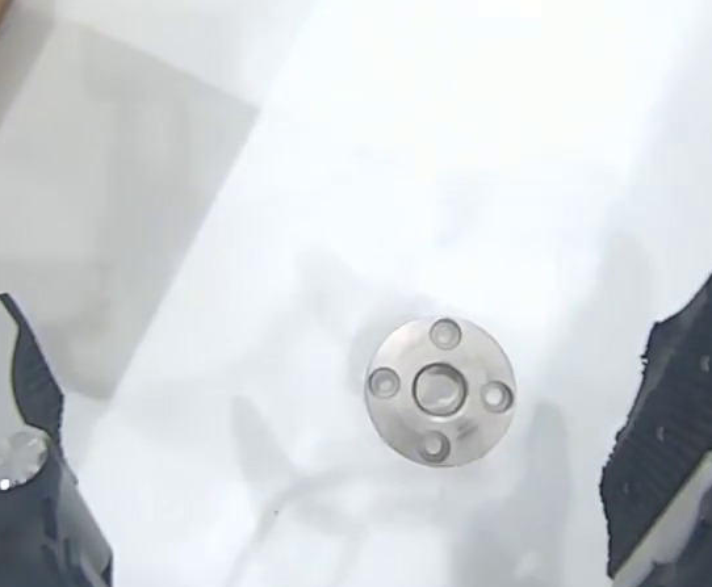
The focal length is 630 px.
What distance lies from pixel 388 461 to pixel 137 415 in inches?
4.25

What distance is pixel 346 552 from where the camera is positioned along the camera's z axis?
257mm

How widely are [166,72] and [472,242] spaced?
6.26 inches

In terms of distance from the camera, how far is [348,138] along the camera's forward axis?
0.275 metres

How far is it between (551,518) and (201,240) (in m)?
0.186

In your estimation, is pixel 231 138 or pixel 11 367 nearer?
pixel 11 367

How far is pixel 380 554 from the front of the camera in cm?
25.6

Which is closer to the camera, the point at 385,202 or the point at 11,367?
the point at 11,367

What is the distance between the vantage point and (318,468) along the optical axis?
0.261m

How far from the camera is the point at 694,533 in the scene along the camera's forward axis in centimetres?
7.1

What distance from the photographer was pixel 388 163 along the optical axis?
272mm

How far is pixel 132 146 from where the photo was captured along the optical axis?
0.281 metres

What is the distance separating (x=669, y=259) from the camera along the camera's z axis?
10.21 inches

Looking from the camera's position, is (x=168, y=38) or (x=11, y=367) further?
(x=168, y=38)

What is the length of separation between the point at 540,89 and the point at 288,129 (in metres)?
0.112

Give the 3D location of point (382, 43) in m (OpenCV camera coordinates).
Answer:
(0.010, -0.111, 0.278)

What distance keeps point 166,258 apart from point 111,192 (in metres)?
0.041

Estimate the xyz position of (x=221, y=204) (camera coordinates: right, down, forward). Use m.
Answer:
(-0.062, -0.038, 0.275)

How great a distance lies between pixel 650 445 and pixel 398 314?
0.176 meters

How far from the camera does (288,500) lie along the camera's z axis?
0.260 meters

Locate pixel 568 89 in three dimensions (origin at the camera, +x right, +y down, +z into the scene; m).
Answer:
(0.090, -0.088, 0.270)
